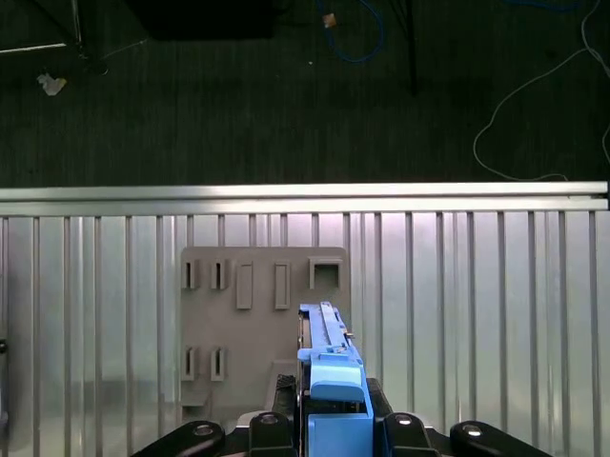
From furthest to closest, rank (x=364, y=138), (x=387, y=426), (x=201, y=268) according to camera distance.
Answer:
1. (x=364, y=138)
2. (x=201, y=268)
3. (x=387, y=426)

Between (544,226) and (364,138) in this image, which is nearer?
(544,226)

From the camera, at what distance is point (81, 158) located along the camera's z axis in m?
1.31

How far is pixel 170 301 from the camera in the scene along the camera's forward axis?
477 millimetres

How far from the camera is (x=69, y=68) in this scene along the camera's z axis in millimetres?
1311

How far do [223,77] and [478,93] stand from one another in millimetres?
898

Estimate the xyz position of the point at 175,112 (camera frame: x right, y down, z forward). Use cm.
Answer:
(-45.2, -42.1, 131.0)

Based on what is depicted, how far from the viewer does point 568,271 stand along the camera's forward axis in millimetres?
484

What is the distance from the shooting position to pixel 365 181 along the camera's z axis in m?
1.31

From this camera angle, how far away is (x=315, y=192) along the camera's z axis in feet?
1.58

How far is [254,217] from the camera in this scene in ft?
1.58

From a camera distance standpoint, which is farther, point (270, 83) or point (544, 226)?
point (270, 83)

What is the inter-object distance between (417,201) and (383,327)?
0.17 meters

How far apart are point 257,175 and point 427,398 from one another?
3.207ft

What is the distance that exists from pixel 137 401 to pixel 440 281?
416 millimetres

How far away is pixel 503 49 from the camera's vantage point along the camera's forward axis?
1.32m

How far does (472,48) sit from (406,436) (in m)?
1.52

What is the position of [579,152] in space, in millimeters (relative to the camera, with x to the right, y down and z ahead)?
(968, -285, 1319)

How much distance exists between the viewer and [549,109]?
51.97 inches

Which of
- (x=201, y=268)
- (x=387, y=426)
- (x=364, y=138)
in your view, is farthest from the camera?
(x=364, y=138)

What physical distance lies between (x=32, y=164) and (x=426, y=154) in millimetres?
1379

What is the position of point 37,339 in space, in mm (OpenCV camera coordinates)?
(-342, 135, 476)

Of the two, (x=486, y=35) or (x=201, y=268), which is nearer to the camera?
(x=201, y=268)
